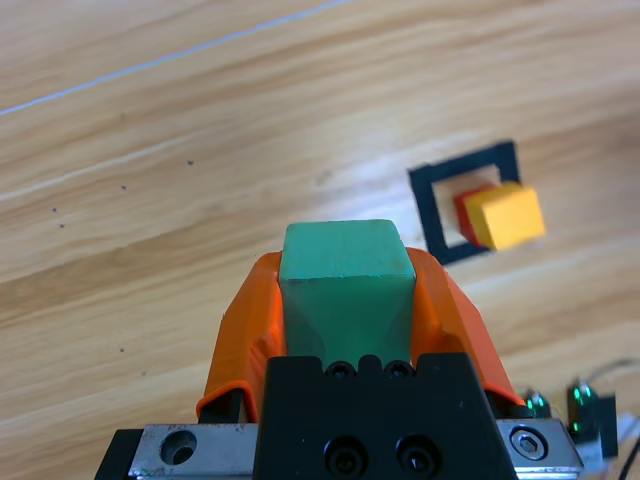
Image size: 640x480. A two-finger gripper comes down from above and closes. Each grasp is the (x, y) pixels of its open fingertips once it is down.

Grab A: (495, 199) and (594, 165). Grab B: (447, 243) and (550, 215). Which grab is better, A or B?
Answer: B

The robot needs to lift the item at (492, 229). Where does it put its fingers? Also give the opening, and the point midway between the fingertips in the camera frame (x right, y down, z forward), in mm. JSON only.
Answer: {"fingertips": [[450, 240], [547, 211]], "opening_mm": 84, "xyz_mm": [150, -14, 328]}

